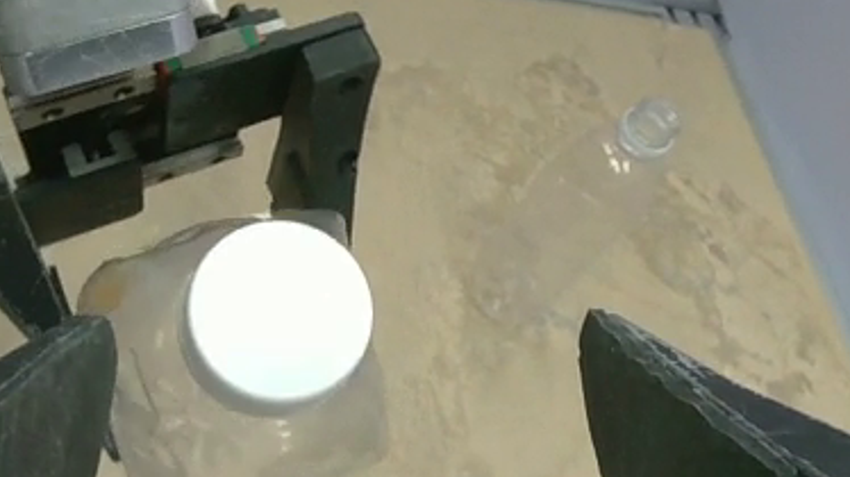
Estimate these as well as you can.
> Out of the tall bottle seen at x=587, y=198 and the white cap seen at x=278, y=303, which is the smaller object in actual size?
The white cap
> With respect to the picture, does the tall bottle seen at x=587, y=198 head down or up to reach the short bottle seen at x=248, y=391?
Down
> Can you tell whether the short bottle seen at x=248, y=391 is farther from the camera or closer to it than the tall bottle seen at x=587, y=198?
Closer
